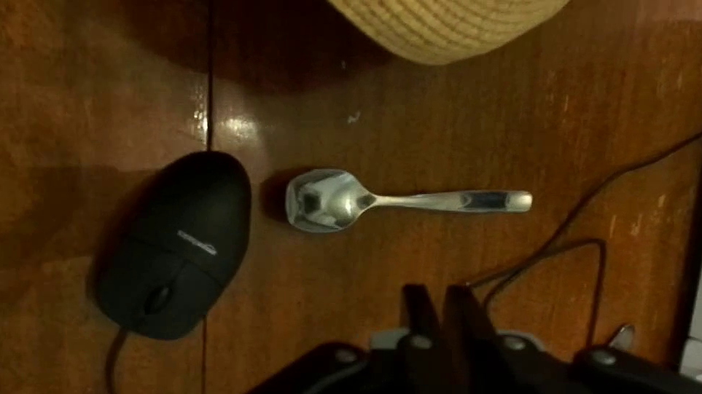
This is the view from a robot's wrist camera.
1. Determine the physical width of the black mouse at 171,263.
approx. 6.0 centimeters
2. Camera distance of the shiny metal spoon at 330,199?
approx. 30.6 centimeters
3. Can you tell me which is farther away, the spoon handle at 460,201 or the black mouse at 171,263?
the spoon handle
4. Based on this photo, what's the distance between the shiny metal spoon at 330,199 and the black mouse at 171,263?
approx. 9.5 centimeters
